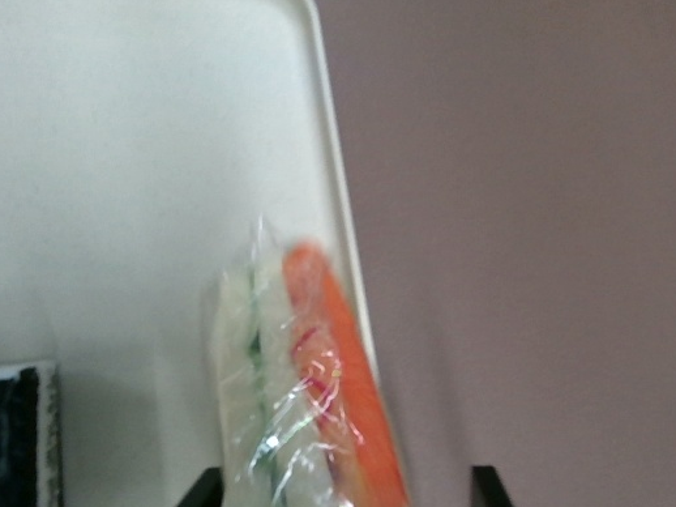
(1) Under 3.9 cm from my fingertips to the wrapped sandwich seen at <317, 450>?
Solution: yes
